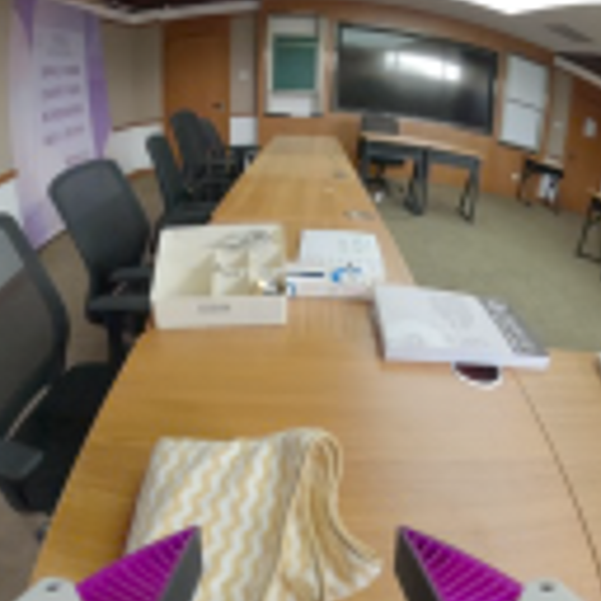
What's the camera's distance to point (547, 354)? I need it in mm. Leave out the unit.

590

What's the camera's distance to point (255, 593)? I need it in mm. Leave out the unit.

257

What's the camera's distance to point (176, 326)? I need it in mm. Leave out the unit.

648

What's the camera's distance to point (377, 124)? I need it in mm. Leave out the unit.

4641

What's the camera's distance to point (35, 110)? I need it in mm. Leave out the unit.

2591

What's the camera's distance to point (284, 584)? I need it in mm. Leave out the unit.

261

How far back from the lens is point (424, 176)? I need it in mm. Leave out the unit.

3837

